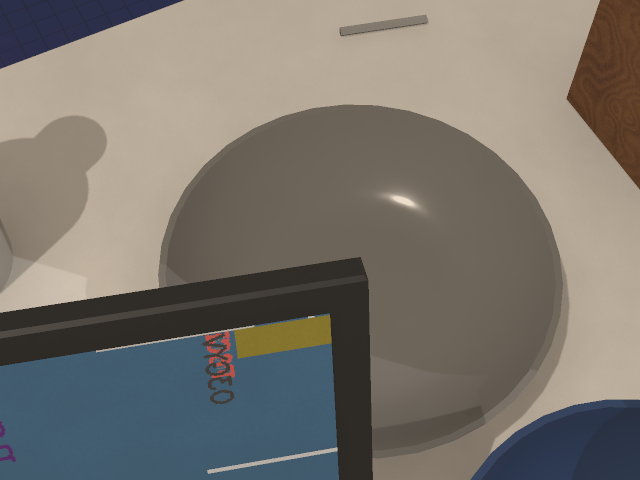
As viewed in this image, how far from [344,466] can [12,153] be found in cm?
30.0

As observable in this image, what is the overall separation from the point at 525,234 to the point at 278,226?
0.110 meters

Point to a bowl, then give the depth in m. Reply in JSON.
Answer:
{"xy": [414, 242], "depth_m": 0.489}

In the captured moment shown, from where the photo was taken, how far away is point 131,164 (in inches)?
20.18

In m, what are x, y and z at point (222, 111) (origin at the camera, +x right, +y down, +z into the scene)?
(-0.048, -0.063, 0.530)

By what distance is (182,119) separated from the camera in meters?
0.527

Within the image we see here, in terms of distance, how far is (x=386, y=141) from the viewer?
0.495m

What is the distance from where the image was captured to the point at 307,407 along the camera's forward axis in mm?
259

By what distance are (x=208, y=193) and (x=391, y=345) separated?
0.339ft

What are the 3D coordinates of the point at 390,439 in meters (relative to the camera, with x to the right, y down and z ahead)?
(0.027, 0.077, 0.420)

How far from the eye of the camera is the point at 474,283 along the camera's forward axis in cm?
47.5

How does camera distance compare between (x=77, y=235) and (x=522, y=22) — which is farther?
(x=522, y=22)

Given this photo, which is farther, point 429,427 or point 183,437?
point 429,427

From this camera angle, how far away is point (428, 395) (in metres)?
0.445

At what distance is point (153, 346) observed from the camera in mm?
237

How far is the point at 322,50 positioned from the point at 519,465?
0.244 m

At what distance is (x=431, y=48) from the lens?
0.553m

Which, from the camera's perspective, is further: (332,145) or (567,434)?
(332,145)
